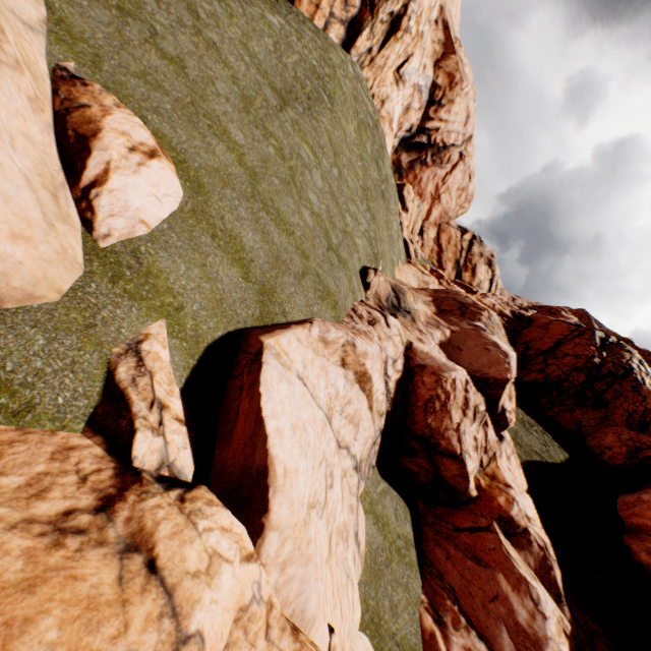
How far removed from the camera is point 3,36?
5695mm

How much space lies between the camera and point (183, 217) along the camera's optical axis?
773cm

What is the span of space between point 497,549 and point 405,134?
4874cm

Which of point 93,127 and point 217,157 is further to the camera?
point 217,157

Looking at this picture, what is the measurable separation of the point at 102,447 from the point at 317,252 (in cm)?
1003

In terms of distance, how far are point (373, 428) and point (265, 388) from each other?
7342mm

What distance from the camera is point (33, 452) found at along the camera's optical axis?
12.3 feet

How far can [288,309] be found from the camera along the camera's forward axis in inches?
387

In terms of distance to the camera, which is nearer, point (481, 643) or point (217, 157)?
point (217, 157)

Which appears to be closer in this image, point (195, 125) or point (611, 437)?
point (195, 125)

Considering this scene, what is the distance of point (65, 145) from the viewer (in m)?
6.16

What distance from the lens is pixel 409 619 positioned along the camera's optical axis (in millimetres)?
10344

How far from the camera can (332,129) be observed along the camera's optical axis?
62.3ft

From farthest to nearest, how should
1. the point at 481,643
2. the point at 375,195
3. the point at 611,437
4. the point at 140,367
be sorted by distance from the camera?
the point at 611,437 → the point at 375,195 → the point at 481,643 → the point at 140,367

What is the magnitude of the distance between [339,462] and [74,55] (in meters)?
12.2

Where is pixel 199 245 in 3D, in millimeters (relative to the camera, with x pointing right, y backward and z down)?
(-2997, -7766, -1905)

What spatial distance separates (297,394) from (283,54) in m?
18.8

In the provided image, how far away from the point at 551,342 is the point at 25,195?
42.8 meters

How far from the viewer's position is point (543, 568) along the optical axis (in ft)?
42.7

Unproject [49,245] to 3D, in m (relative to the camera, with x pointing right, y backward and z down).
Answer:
(-4.22, -4.98, -1.22)

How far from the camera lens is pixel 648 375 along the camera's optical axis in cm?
3244

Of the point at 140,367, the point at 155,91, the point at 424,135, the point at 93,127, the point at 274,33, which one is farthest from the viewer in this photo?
the point at 424,135

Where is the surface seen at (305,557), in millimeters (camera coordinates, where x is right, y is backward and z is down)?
(-388, -6371, 4549)
